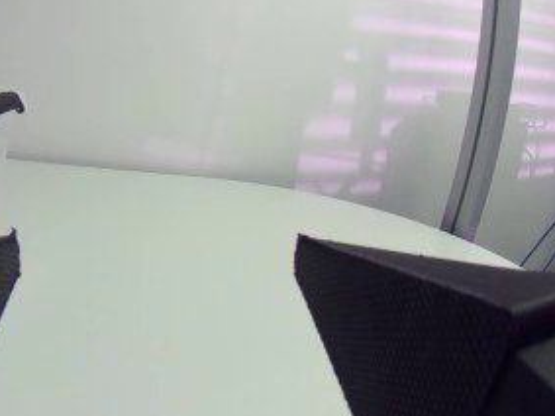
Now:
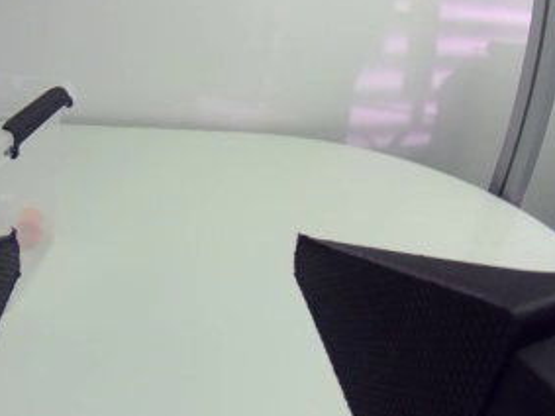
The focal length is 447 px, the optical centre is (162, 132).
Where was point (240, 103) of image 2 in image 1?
[189, 147]
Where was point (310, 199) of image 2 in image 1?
[257, 232]
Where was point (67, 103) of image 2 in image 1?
[19, 108]
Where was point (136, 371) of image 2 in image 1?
[72, 375]
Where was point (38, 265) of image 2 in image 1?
out of view
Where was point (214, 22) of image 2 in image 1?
[167, 66]
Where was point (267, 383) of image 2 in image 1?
[212, 391]
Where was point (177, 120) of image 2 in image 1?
[126, 162]
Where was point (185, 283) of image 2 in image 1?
[127, 298]
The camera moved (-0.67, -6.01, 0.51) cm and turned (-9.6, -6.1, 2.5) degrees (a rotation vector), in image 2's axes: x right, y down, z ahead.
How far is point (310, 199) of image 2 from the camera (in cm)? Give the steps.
Match in image 1: (257, 232)
Lens distortion: too large to triangulate
Estimated depth ≈ 58.3 cm
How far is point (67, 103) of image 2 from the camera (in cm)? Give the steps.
Match in image 1: (19, 108)
Lens distortion: too large to triangulate
Estimated depth ≈ 40.6 cm
